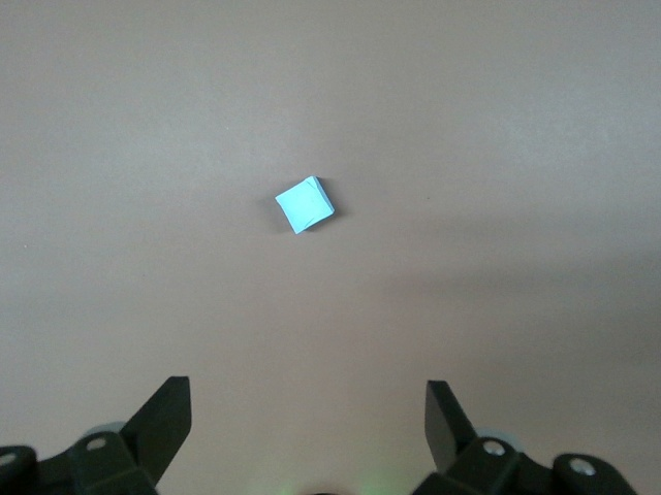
width of the blue block in scene: 62 mm
the blue block camera depth: 563 mm
